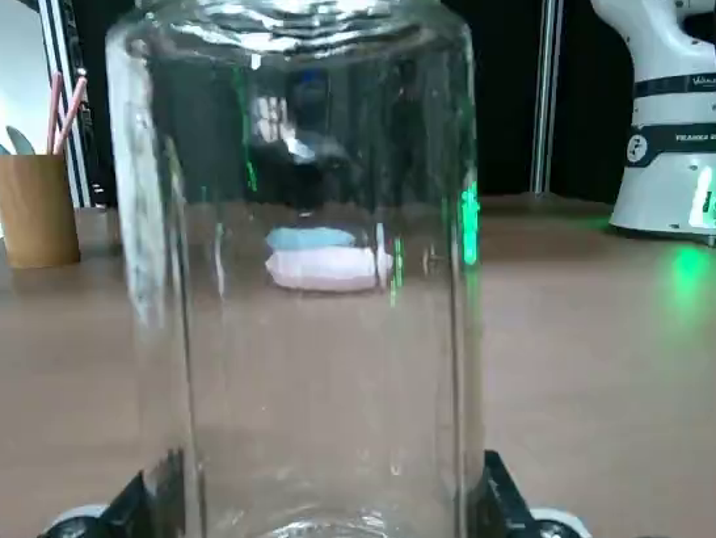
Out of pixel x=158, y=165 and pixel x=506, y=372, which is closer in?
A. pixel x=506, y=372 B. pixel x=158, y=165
B
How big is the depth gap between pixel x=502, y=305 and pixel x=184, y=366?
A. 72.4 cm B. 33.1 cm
B
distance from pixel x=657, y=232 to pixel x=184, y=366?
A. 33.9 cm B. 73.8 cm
B
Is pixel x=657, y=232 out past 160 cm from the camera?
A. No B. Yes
A
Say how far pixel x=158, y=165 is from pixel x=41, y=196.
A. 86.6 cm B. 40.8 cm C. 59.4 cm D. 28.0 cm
C
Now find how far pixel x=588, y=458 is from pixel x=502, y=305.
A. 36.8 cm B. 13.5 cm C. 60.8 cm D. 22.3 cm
D
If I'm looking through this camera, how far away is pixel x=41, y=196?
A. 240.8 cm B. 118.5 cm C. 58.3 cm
C
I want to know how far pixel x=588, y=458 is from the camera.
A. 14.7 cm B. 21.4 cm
B
